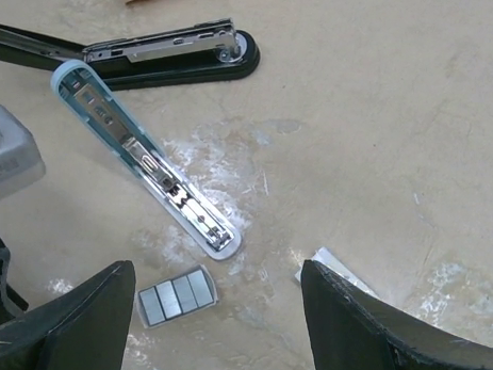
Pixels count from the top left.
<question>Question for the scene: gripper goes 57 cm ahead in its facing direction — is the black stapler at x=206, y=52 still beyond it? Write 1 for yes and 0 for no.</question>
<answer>0</answer>
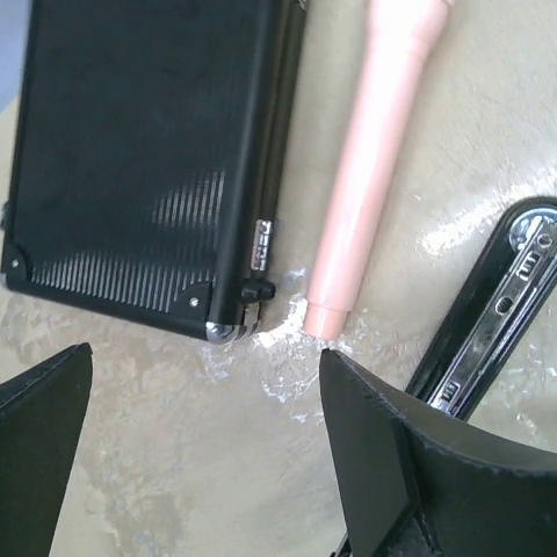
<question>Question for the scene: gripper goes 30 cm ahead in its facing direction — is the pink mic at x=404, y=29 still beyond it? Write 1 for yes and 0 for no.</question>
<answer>0</answer>
